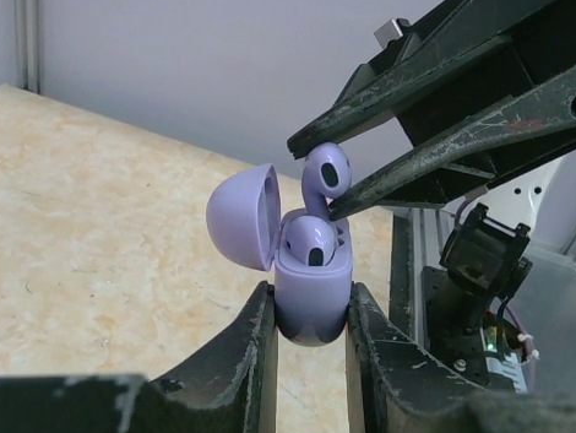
Let me know the depth of the lilac charging case at 313,302. I need it in centimeters. Number only.

12

please estimate depth for point 144,339
I need it in centimeters. Number only.

45

Depth estimate for point 490,244, please. I need it in centimeters. Number only.

48

does point 351,196 sit closer to the lens than point 54,233 does

yep

I want to know how far point 144,339 is from the lilac charging case at 313,302. I need it in centimeters. Number only.

37

depth from camera for point 288,394
I need it in centimeters. Number only.

43

